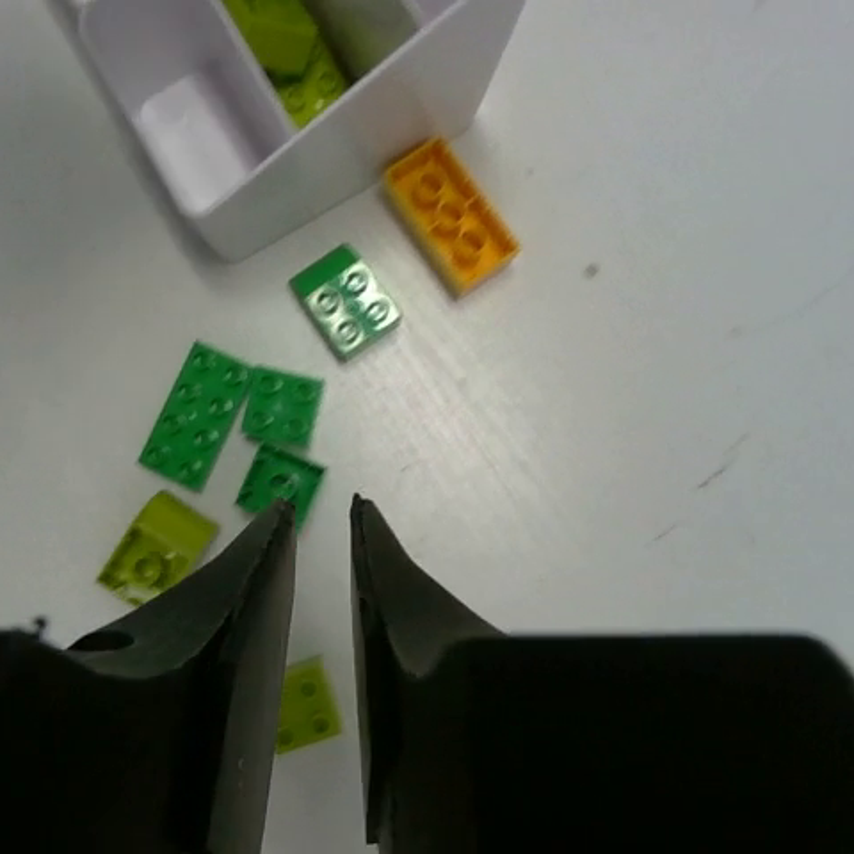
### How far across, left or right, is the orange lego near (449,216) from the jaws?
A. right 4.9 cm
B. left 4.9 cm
A

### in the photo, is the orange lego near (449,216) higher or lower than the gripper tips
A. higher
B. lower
A

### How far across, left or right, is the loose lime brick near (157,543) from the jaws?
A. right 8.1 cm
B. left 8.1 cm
B

